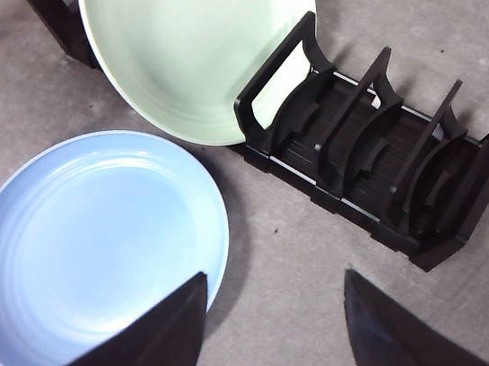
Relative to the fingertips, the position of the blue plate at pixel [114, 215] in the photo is higher.
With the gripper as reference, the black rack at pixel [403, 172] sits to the right.
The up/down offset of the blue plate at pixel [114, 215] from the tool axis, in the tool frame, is 2.9 inches down.
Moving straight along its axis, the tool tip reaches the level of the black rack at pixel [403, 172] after 5.6 inches.
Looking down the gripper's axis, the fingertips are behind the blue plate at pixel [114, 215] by 8.0 inches.
